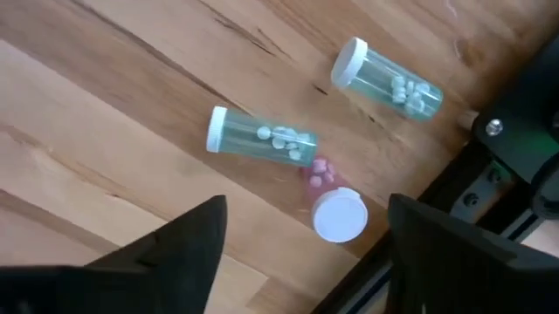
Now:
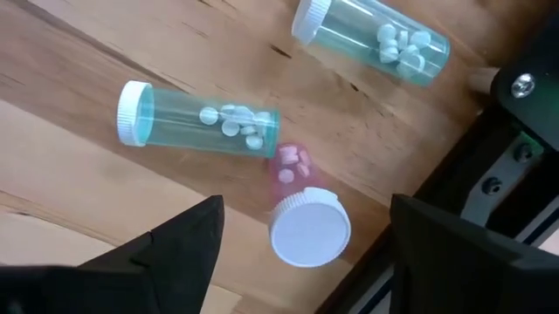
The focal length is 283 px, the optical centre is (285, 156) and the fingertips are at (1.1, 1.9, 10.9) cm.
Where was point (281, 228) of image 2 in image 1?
[322, 213]
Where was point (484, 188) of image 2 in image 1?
[465, 201]
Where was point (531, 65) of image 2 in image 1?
[500, 113]
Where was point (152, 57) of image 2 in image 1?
[228, 87]
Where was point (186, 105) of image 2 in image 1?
[250, 124]
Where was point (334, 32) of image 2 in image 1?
[363, 81]
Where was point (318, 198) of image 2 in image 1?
[347, 194]
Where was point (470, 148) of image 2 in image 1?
[456, 170]
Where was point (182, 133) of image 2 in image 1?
[243, 144]
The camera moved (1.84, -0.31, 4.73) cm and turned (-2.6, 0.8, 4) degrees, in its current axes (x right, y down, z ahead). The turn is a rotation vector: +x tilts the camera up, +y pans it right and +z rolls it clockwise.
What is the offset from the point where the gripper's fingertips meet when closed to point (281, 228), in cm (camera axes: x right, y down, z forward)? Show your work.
Match in image 1: (322, 213)
Lens distortion: small
Corrected for the turn = (322, 213) rotated by (2.6, -0.8, -4) degrees = (321, 197)
Parallax in x = 321 - 281 = 40 px
Pixels from centre = 321 - 285 = 36 px
Depth = (focal length * move right - pixels from centre * move ahead) / parallax = (283 * 1.84 - 36 * 4.73) / 40 = (520.72 - 170.28) / 40 = 350.44 / 40 = 8.8 cm
Right of the camera = (x - centre x) * depth / focal length = (281 - 285) * 8.8 / 283 = -0.1 cm
Down from the camera = (y - centre y) * depth / focal length = (228 - 156) * 8.8 / 283 = 2.2 cm
Offset = (right, down, depth) - fingertips = (-0.1, 2.2, 8.8) - (1.1, 1.9, 10.9) = (-1.2, 0.3, -2.1) cm
Between the fingers? yes
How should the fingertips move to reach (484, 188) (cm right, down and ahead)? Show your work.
Match in image 1: (465, 201)
Lens distortion: small
Corrected for the turn = (465, 201) rotated by (2.6, -0.8, -4) degrees = (461, 175)
Parallax in x = 461 - 484 = -23 px
Pixels from centre = 461 - 285 = 176 px
Depth = (focal length * move right - pixels from centre * move ahead) / parallax = (283 * 1.84 - 176 * 4.73) / (-23) = (520.72 - 832.48) / (-23) = -311.76 / (-23) = 13.6 cm
Right of the camera = (x - centre x) * depth / focal length = (484 - 285) * 13.6 / 283 = 9.6 cm
Down from the camera = (y - centre y) * depth / focal length = (188 - 156) * 13.6 / 283 = 1.5 cm
Offset = (right, down, depth) - fingertips = (9.6, 1.5, 13.6) - (1.1, 1.9, 10.9) = (8.5, -0.4, 2.7) cm
Between the fingers? no
